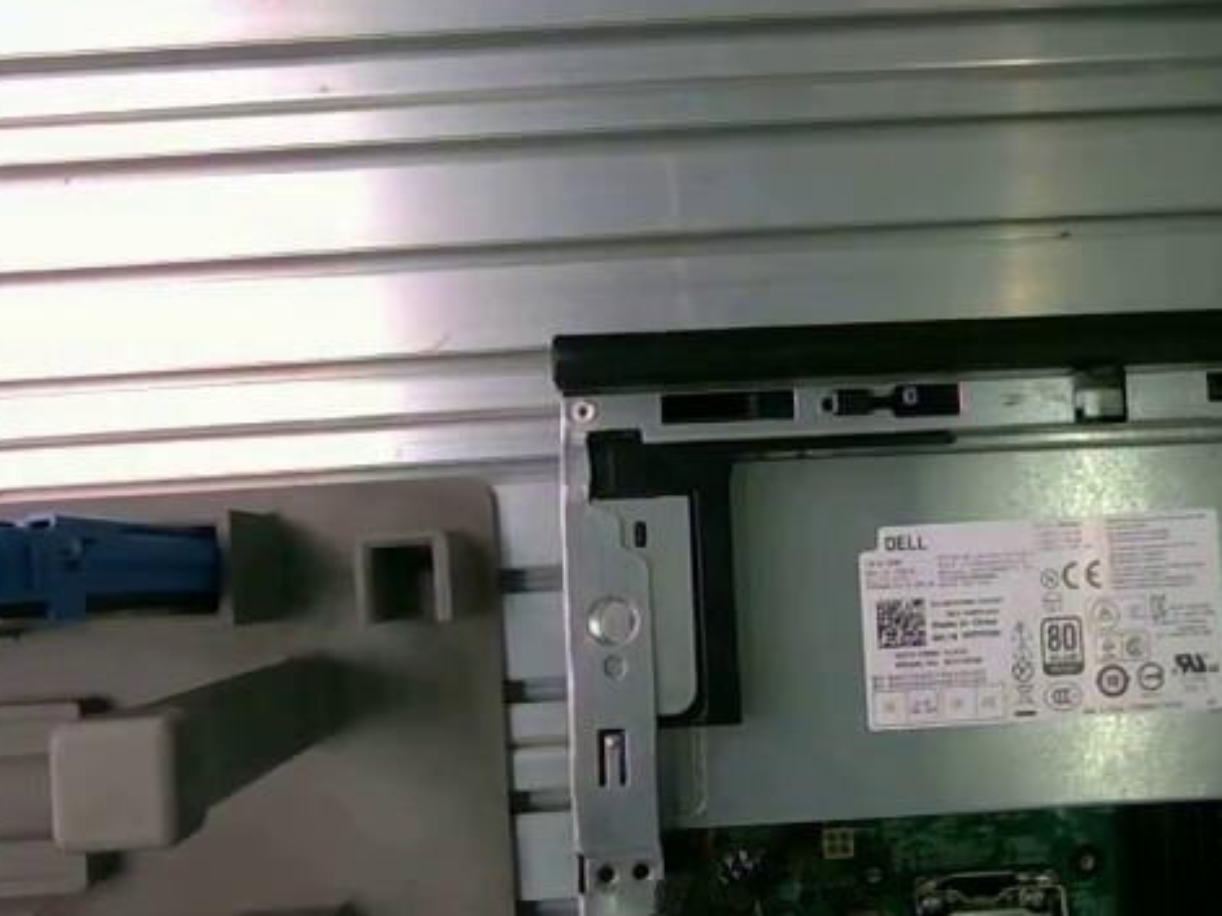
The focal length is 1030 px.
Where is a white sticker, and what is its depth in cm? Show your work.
Position in the image: (1013, 621)
Endpoints: (866, 630), (1220, 610)
Size in pixels = √((1220 - 866)² + (630 - 610)²) = 355 px
Actual size ≈ 7.6 cm
Distance from the camera = focal length × actual size / size in pixels = 1030 × 7.6 / 355 = 22.1 cm
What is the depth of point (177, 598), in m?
0.303
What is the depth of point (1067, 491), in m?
0.215
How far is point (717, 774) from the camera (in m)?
0.213
